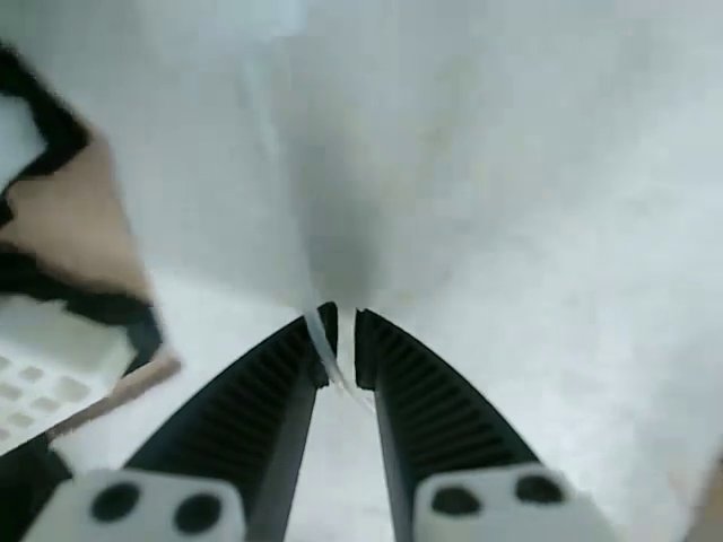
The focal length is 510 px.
The distance from the camera to pixel [55, 140] is 0.120 meters.
Relative to the camera, pixel [279, 206] sits at a depth of 0.130 meters.
Seen from the camera, pixel [2, 315] lies at a depth of 0.128 meters.
The segment joining pixel [279, 206] and pixel [2, 315] has a length of 0.074 meters.
